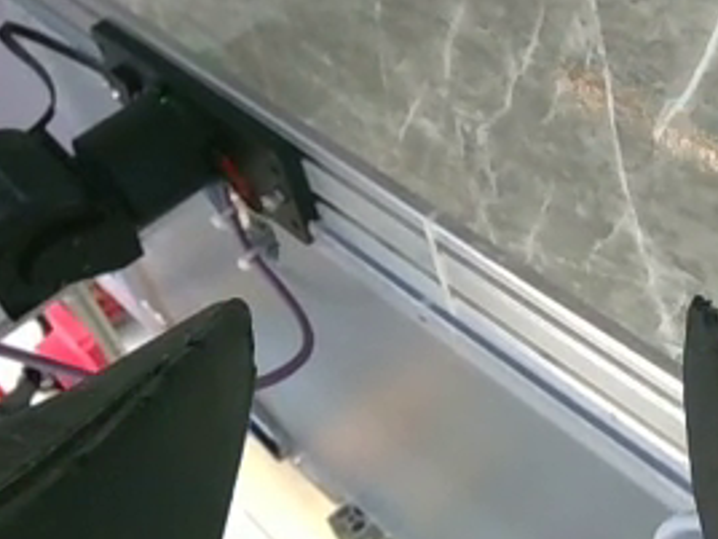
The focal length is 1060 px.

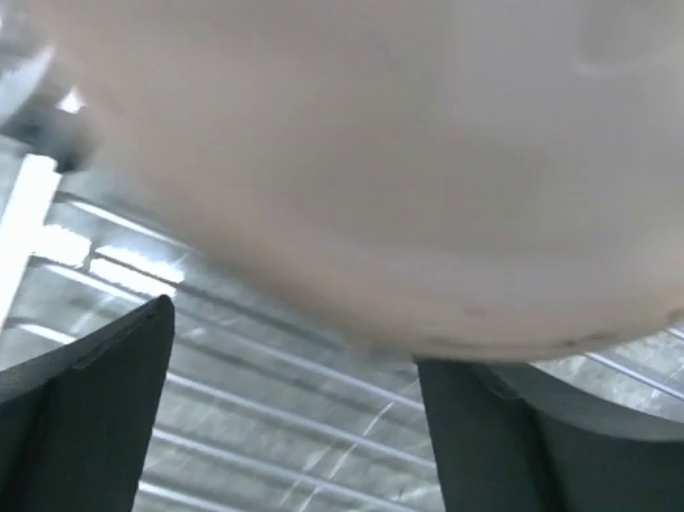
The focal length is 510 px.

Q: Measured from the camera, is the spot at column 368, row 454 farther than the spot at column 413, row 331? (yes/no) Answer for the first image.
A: Yes
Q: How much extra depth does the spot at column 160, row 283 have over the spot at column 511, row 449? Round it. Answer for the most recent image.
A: 14 cm
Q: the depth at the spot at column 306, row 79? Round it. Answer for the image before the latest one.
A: 47 cm
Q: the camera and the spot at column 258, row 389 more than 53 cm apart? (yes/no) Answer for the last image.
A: No
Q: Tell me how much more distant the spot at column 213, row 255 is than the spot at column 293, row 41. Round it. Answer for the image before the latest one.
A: 36 cm
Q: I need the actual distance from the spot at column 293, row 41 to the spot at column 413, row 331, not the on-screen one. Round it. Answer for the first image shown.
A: 17 cm
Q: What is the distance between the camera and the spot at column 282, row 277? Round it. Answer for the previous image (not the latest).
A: 69 cm
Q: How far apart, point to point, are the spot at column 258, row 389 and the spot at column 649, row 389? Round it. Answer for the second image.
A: 21 cm
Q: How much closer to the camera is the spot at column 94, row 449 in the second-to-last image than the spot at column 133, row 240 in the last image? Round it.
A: 11 cm
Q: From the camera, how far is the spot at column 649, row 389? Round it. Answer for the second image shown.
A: 28 cm
